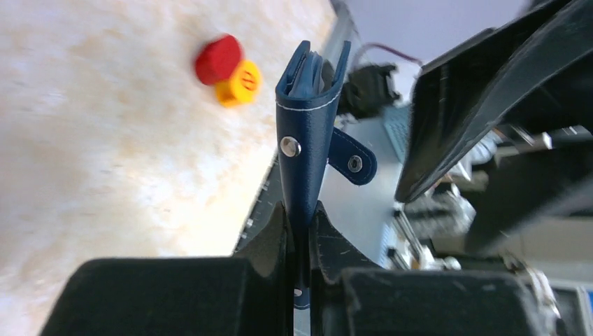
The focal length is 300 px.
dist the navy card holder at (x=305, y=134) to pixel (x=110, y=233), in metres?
Best guess: 0.258 metres.
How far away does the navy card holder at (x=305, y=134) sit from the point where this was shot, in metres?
Estimated at 0.088 metres.
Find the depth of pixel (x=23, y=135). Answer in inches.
Roughly 8.8 inches from the viewpoint.
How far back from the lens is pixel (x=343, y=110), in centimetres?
The camera is 54.6 centimetres from pixel (x=343, y=110).
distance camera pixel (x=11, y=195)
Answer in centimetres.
It's roughly 21.5 centimetres from the lens.
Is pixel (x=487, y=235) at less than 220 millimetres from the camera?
yes
